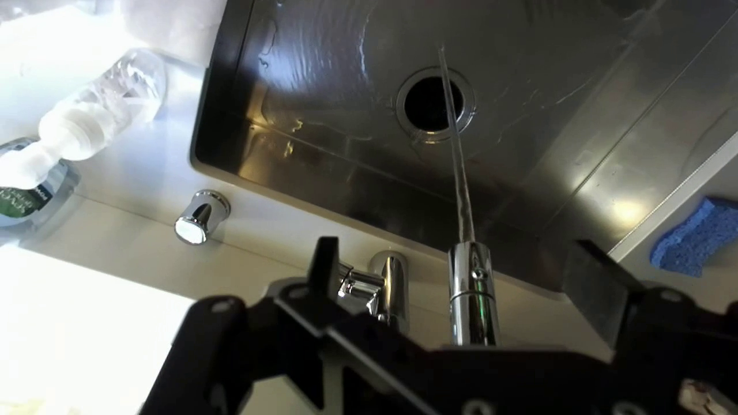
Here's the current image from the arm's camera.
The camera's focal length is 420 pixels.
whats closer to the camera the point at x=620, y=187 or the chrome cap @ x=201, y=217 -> The chrome cap @ x=201, y=217
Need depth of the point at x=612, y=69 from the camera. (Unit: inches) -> About 23.1 inches
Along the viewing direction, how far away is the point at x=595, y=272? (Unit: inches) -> About 5.5 inches
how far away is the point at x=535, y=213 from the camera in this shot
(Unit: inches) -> About 29.1 inches
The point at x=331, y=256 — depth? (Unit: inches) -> About 5.5 inches
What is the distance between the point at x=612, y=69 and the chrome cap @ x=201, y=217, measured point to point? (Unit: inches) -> About 22.7 inches
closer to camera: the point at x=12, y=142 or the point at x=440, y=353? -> The point at x=440, y=353
